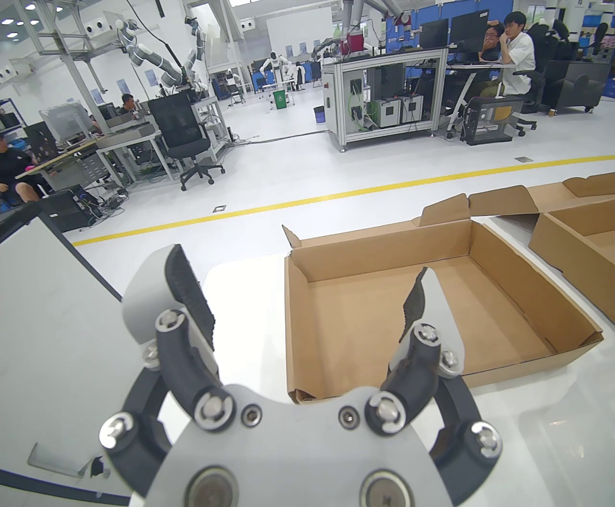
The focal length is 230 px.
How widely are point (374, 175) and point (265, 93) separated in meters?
5.502

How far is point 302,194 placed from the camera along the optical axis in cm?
225.7

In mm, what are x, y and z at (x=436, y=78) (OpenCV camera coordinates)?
(1571, -2031, 2482)

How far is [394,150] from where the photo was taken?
2685 mm

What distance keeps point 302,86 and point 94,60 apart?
456.0 centimetres

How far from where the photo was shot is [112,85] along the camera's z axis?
3.555 meters

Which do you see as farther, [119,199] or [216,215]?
[119,199]

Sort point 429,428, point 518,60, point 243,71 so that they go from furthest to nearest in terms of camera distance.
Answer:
point 243,71, point 518,60, point 429,428

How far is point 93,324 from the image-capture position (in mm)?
471

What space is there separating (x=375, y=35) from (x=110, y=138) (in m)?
4.613

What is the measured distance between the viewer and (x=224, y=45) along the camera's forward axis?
17.046ft

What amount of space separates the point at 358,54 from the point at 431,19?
3.901 ft

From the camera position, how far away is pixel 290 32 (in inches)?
204.43

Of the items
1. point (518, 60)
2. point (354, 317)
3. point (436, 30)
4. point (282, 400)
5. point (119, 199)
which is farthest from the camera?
point (119, 199)

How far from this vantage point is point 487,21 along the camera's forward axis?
2.112 meters

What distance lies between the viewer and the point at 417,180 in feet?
6.883

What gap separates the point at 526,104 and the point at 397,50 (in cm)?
189.4

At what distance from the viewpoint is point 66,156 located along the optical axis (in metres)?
2.731

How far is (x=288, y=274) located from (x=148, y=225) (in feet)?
8.482

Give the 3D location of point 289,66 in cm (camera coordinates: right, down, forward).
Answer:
(-24.7, -484.9, 565.9)

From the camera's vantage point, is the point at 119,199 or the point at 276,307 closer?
the point at 276,307

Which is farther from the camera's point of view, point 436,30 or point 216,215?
point 436,30

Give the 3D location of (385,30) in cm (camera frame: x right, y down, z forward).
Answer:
(107.0, -282.1, 266.3)
